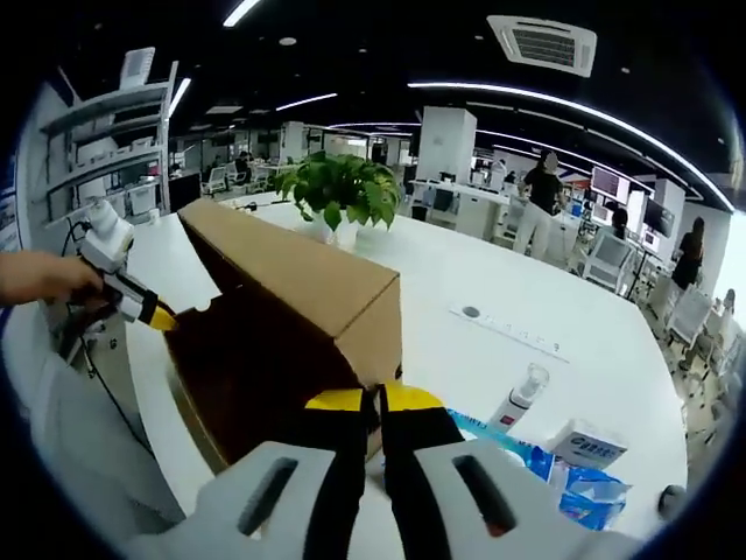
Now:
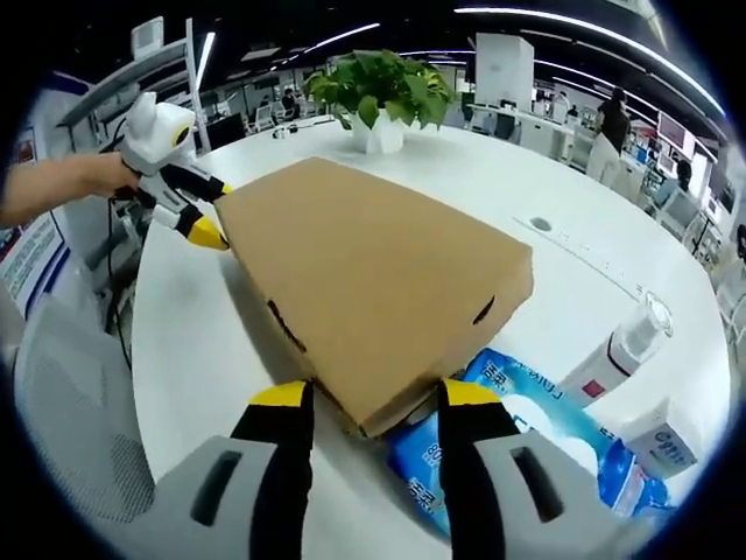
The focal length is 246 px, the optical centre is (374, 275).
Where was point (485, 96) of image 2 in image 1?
[426, 169]
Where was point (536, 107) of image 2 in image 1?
[475, 177]
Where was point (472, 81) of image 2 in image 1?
[415, 154]
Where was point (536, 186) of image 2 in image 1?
[469, 274]
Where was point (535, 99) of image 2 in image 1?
[474, 168]
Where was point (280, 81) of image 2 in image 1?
[235, 139]
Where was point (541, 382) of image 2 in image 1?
[471, 420]
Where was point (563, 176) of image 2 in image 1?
[495, 257]
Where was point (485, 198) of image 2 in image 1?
[426, 294]
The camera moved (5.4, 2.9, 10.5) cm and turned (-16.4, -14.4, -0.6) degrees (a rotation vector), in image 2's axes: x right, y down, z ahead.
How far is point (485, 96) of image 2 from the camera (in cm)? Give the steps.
Same point in image 1: (426, 169)
Lens distortion: too large to triangulate
Depth by eye ≈ 367.3 cm
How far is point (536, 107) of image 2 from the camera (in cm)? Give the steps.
Same point in image 1: (475, 177)
Lens distortion: too large to triangulate
Depth by eye ≈ 325.2 cm
